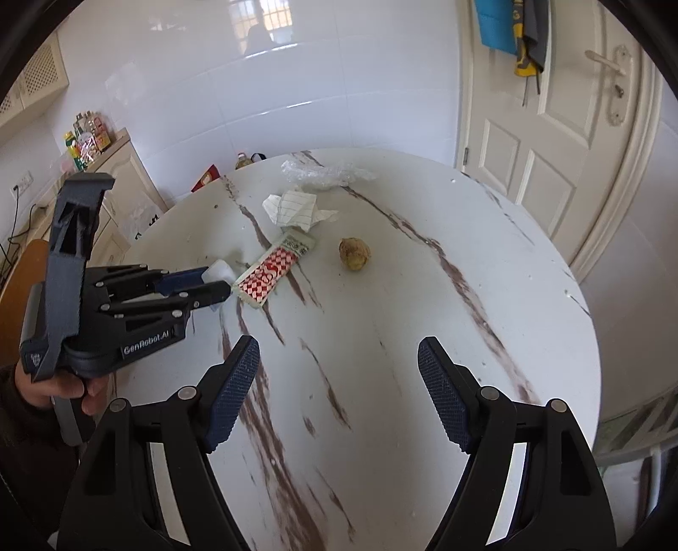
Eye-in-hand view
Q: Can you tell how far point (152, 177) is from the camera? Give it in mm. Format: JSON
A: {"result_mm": 1132}
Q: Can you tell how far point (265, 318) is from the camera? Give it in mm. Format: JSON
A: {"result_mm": 201}
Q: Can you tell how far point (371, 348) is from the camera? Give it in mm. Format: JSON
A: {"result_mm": 172}
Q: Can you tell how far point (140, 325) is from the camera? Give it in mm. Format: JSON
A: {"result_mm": 141}
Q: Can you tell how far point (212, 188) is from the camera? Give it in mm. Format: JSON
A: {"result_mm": 360}
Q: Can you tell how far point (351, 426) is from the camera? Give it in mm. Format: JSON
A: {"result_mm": 140}
